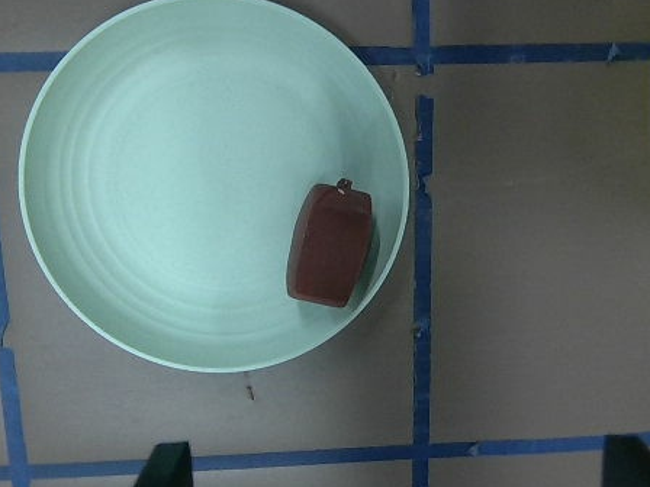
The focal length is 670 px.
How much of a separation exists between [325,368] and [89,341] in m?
0.139

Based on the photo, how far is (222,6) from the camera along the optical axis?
0.333 m

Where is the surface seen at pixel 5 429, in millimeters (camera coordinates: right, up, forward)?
(-189, -110, 406)

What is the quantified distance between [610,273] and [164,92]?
277 mm

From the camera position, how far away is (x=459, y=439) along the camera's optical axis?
42.2 cm

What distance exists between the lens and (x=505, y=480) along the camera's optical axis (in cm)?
43.0

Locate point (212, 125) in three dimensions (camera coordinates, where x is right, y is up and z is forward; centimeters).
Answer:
(-6.1, 6.4, 36.2)

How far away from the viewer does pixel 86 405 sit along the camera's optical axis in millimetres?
405

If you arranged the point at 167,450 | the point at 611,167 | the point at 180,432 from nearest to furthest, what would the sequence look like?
the point at 167,450 < the point at 611,167 < the point at 180,432

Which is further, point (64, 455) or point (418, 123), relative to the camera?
point (64, 455)

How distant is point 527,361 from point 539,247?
0.072m

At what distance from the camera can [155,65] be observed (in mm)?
350

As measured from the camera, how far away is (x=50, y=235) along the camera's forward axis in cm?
35.8

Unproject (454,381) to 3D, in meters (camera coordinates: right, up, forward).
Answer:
(0.079, -0.084, 0.412)

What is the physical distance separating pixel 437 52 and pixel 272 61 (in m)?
0.090

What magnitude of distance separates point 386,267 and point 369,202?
3.8cm

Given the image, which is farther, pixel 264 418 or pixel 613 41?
pixel 264 418

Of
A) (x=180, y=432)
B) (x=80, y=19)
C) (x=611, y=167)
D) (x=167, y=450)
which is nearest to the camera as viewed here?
(x=167, y=450)

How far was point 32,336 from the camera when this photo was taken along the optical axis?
0.393m

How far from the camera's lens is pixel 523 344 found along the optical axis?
1.337 feet

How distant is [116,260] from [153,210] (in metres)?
0.034

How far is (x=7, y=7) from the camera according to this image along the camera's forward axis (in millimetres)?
348

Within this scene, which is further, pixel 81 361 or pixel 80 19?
pixel 81 361
